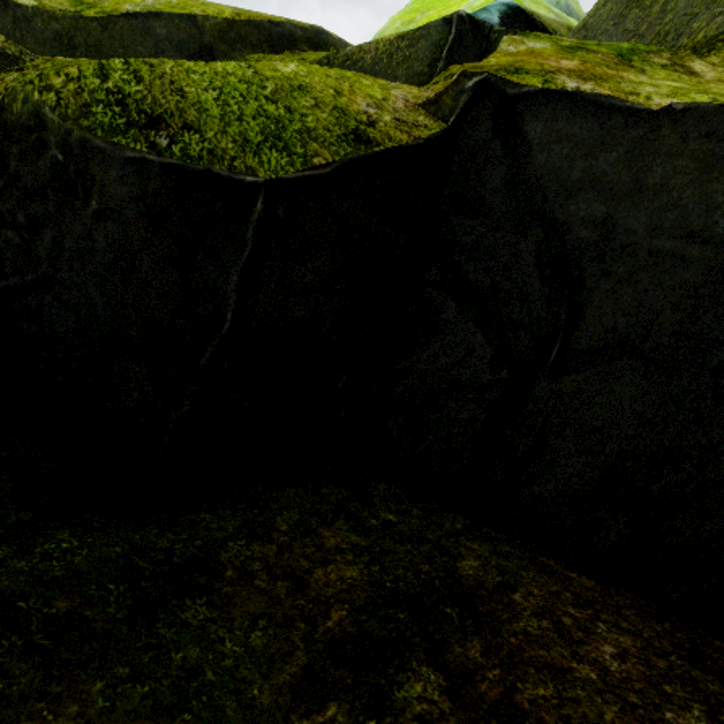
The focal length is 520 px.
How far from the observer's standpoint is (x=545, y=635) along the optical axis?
39.6 inches

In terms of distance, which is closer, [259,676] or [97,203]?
[259,676]

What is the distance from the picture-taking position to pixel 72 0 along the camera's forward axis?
2551mm

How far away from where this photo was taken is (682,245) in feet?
4.39

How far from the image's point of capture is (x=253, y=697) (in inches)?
33.9

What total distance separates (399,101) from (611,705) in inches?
52.0

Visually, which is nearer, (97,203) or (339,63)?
(97,203)

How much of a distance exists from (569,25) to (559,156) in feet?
9.82

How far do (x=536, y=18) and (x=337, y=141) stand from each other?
3000mm

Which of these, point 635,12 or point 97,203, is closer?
point 97,203

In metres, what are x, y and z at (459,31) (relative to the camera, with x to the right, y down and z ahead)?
(0.34, -1.16, 1.94)

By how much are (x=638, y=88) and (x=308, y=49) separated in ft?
6.78

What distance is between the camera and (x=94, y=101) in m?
1.04

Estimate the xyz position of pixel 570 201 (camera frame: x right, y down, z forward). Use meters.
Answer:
(0.52, -0.39, 1.32)

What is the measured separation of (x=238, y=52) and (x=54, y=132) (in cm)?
194

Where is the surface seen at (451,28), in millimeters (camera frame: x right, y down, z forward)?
(312, -1167, 1924)

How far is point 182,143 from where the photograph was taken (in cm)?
103

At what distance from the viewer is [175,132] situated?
1.05m

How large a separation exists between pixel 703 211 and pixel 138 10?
2539 millimetres

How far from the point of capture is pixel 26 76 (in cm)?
104

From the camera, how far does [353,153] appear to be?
3.65 feet

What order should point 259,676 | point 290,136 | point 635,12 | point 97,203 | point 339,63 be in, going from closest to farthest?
point 259,676
point 97,203
point 290,136
point 339,63
point 635,12

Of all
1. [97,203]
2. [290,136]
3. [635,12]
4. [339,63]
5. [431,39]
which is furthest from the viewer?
[635,12]
